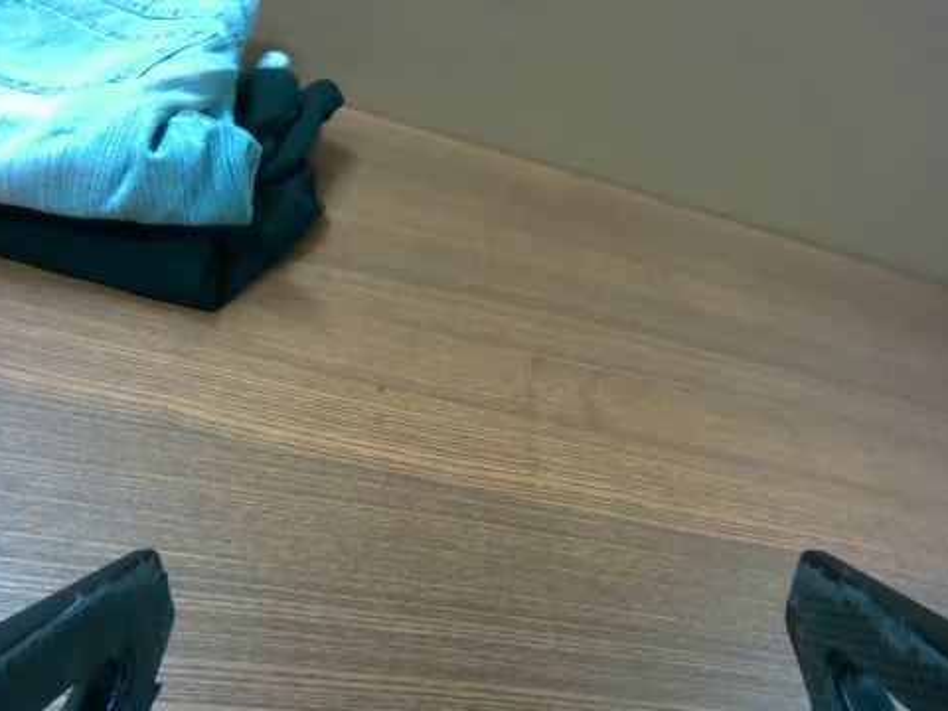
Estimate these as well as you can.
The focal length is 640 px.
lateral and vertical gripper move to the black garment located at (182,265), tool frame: 0.140 metres left, 0.020 metres down
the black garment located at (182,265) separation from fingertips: 0.257 metres
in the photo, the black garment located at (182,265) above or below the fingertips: above
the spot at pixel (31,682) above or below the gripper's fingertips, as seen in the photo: below
